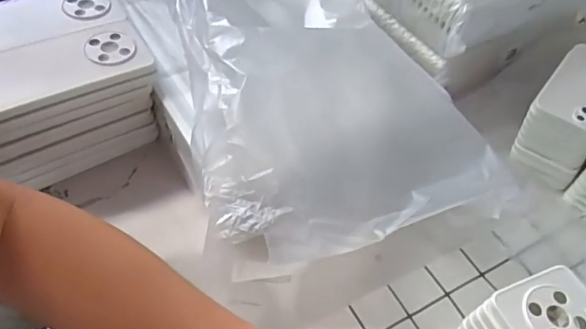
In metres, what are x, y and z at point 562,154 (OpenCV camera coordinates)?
(0.293, -0.011, 0.537)

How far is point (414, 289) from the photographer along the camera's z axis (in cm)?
48.3

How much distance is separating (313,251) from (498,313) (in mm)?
144

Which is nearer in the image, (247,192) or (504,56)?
(247,192)

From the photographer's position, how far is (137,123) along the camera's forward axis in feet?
1.724

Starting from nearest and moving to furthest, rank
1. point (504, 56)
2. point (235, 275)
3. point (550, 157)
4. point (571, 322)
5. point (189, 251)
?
1. point (571, 322)
2. point (235, 275)
3. point (189, 251)
4. point (550, 157)
5. point (504, 56)

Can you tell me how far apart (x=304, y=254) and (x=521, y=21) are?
0.425 metres

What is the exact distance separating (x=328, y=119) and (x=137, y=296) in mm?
214

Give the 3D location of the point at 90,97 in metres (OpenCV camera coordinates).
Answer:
(-0.194, -0.064, 0.473)

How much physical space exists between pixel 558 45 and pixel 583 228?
0.954 ft

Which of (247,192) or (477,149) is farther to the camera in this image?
(477,149)

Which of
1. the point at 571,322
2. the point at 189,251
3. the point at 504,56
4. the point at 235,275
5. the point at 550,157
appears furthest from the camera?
the point at 504,56

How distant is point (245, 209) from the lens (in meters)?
0.380

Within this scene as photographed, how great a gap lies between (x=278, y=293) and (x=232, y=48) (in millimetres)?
232

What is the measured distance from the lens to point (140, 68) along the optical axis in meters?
0.485

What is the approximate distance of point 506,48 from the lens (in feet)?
2.122

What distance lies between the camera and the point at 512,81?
64.9 cm

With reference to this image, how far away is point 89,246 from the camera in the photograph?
32.9 cm

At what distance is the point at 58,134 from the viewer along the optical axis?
47.5cm

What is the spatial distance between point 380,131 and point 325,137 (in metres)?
0.060

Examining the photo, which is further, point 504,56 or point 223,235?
point 504,56

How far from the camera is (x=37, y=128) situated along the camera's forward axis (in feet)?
1.514

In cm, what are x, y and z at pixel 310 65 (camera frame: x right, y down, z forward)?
(1.5, -8.5, 42.1)
